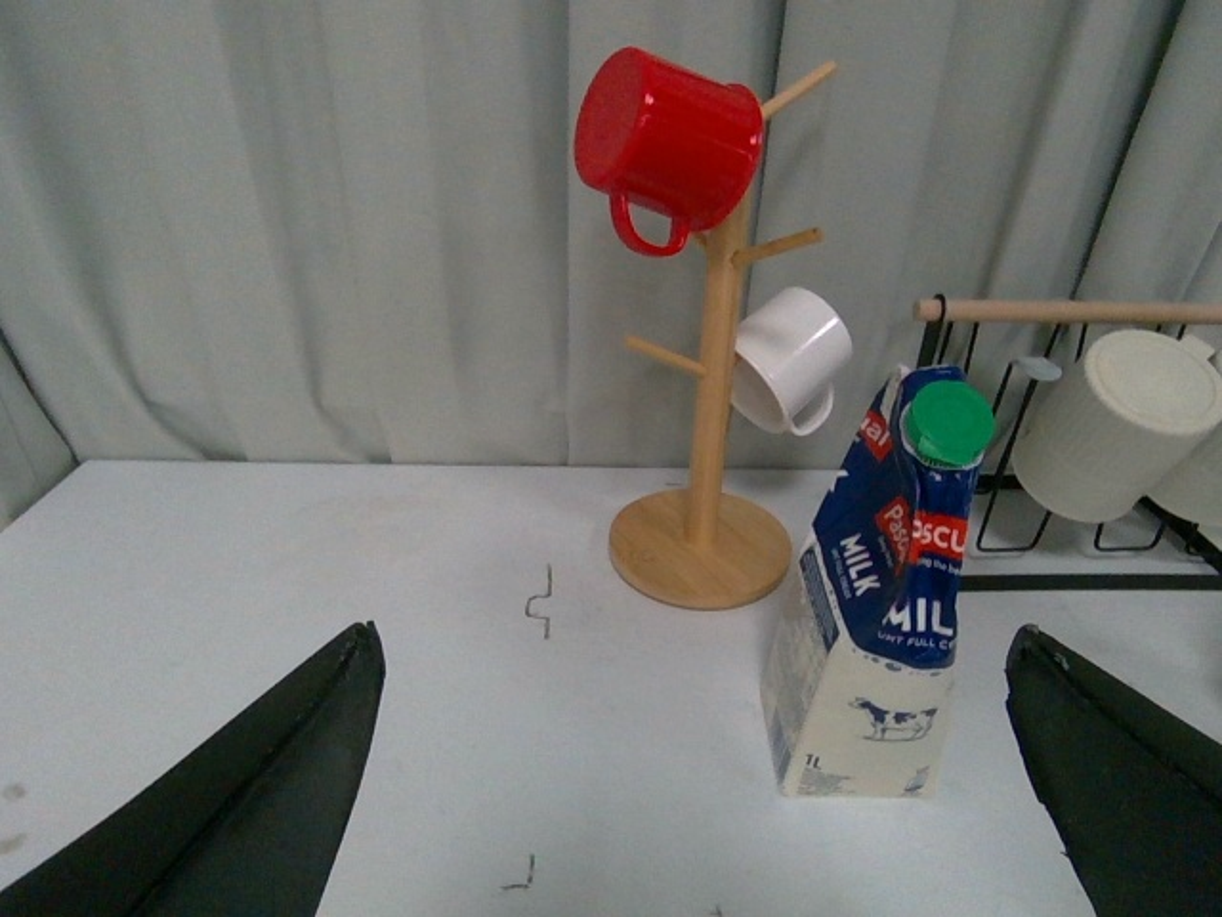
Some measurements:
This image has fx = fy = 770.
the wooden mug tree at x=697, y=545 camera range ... 51.7 cm
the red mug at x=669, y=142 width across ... 9.1 cm
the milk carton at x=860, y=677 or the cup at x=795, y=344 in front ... the milk carton
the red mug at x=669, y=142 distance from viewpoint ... 34.3 cm
